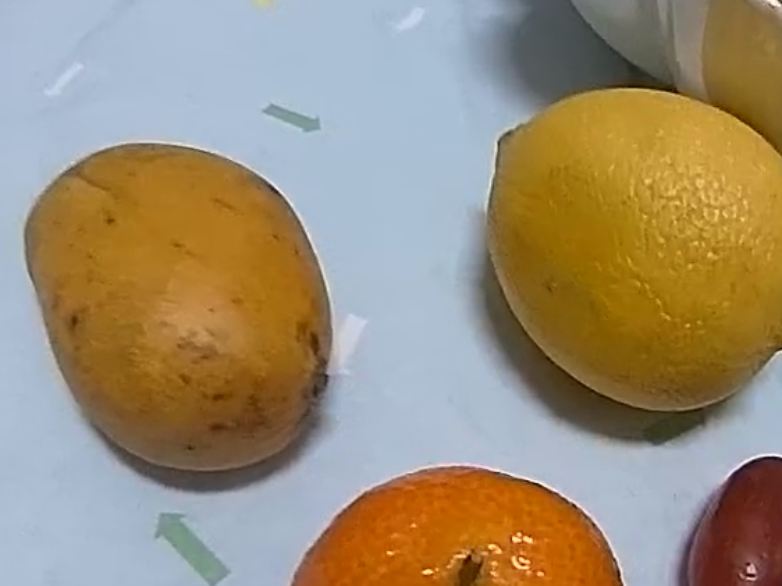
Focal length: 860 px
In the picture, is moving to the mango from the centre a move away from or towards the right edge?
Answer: away from
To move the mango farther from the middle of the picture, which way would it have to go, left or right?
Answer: left
